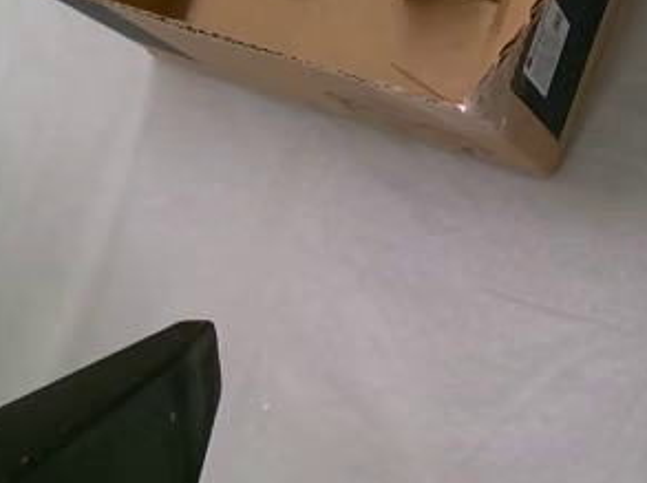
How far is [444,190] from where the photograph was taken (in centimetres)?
38.0

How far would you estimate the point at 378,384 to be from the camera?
0.379m

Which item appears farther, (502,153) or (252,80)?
(252,80)

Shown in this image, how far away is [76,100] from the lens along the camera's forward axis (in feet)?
1.618

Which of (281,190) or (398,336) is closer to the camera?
(398,336)

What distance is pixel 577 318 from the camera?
13.48 inches

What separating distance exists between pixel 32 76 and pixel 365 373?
271mm

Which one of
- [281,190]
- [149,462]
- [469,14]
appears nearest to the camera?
[149,462]

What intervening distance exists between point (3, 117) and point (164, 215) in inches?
5.25

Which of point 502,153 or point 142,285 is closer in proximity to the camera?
point 502,153

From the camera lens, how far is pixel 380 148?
398 mm

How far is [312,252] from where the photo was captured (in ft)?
1.333

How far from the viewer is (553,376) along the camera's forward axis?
34.3 cm

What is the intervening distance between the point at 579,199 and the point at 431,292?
7.6cm

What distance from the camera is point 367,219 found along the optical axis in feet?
1.298

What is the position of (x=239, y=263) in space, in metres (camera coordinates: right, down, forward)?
(-0.038, 0.010, 0.424)

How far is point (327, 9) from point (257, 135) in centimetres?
7.1

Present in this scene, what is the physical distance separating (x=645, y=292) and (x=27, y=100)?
359mm

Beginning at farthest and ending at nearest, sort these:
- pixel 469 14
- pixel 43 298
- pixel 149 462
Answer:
pixel 43 298
pixel 469 14
pixel 149 462

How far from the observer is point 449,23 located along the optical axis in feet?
1.279

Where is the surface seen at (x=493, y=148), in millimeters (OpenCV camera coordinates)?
(67, -36, 328)

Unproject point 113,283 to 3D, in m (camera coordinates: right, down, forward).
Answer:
(-0.104, 0.021, 0.458)
